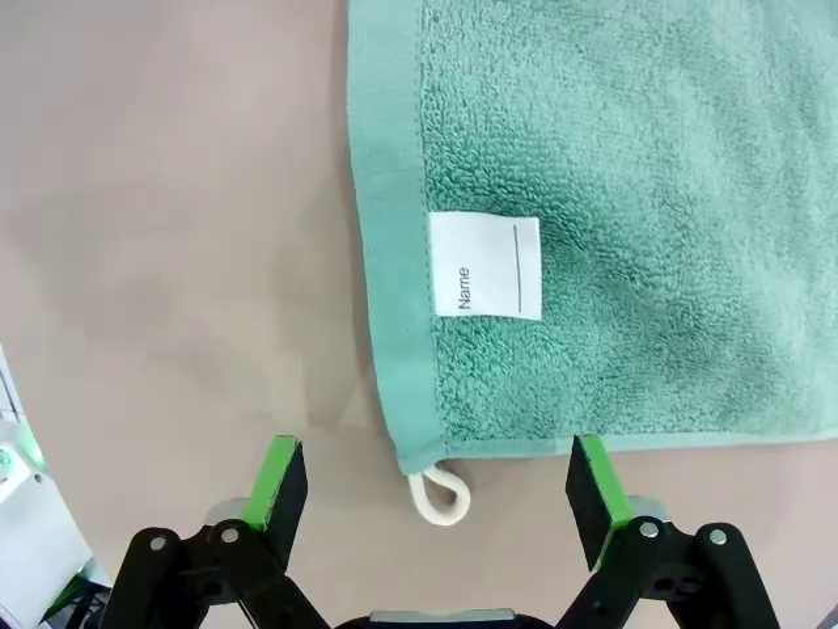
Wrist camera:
the white tag_width (centimetres): 3.2
measured depth of the towel (centimetres): 12.3
the white tag z-depth (centimetres): 13.3
